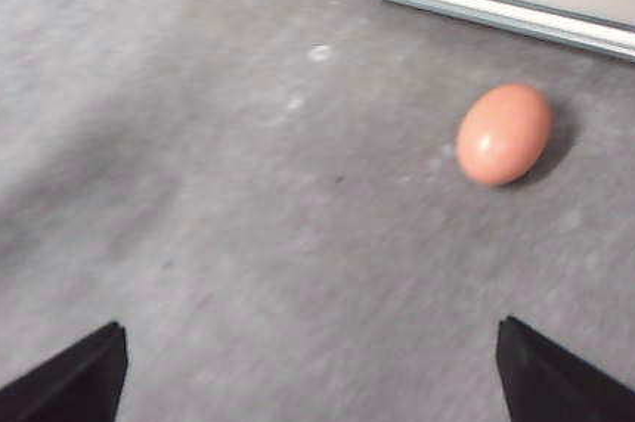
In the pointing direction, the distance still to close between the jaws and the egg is 22.0 centimetres.
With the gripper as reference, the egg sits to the right.
